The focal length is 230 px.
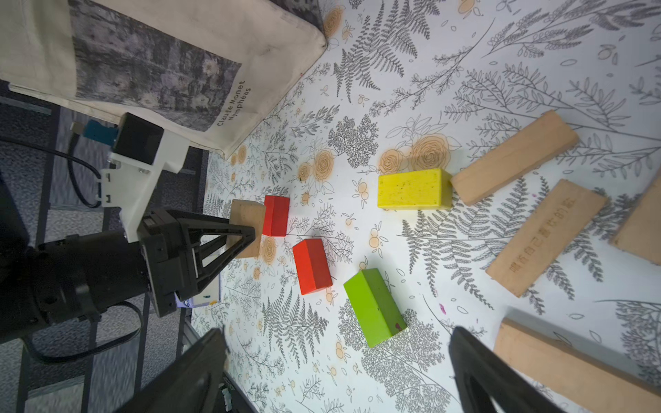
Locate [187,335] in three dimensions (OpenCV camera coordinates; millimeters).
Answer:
(-398, 322, 627)

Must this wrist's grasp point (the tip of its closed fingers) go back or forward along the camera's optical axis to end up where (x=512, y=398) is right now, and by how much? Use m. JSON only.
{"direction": "back", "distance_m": 0.036}

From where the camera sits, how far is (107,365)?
0.535m

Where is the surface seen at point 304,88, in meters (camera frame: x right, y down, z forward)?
(-0.046, -0.178, 0.370)

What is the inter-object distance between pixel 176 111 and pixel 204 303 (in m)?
0.352

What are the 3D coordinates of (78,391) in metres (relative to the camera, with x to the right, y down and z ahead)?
(-0.560, 0.374, 0.506)

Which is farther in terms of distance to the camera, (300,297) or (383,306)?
(300,297)

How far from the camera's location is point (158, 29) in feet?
0.848

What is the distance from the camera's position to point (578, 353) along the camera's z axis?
142 mm

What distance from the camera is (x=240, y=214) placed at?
0.861ft

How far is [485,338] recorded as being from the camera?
181 millimetres

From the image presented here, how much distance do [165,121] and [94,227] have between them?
12.15 inches

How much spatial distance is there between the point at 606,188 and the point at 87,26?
1.482 feet

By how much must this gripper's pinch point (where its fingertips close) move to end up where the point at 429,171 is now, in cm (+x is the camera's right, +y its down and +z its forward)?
(7.9, -7.9, 9.8)

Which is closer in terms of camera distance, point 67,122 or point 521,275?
point 521,275

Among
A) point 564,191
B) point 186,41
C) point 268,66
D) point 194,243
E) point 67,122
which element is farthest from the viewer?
point 67,122

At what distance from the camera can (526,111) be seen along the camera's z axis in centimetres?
17.7

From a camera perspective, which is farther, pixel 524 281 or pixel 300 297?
pixel 300 297

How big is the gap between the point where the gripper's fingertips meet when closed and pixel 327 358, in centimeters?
23.0

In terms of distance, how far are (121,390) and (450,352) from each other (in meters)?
0.812

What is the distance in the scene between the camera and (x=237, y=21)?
0.943 ft

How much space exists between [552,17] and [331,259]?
0.286 metres

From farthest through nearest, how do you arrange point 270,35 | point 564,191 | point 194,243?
point 270,35 → point 194,243 → point 564,191

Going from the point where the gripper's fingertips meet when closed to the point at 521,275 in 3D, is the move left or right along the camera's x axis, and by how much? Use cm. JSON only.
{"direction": "right", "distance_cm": 12.8}

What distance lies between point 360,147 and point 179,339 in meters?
0.711

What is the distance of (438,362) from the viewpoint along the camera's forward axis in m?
0.203

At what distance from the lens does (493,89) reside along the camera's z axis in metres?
0.193
